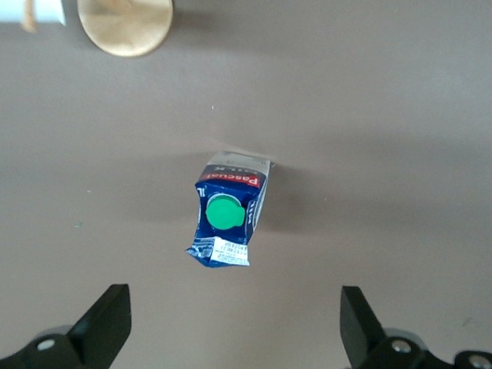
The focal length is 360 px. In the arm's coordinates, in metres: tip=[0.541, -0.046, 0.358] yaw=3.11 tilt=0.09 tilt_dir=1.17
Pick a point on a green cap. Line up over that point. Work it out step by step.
Green cap: at (224, 213)
Where the gripper would land: (253, 204)
Gap right in the image ≈ -0.027 m
Gap up in the image ≈ -0.006 m
Image right, in the arm's axes = (cos(yaw), sin(yaw)) = (cos(3.11), sin(3.11)) = (-1.000, 0.032)
Image up, in the arm's axes = (-sin(yaw), cos(yaw)) = (-0.032, -1.000)
Move = gap right × image right + gap up × image up = -0.027 × (-1.000, 0.032) + (-0.006) × (-0.032, -1.000) = (0.027, 0.005) m
New position = tip + move = (0.541, -0.046) + (0.027, 0.005) = (0.568, -0.041) m
Distance to move = √(0.027² + 0.005²) = 0.027 m
Lined up to begin with (within 0.02 m)? 0.027 ≥ 0.02, so no
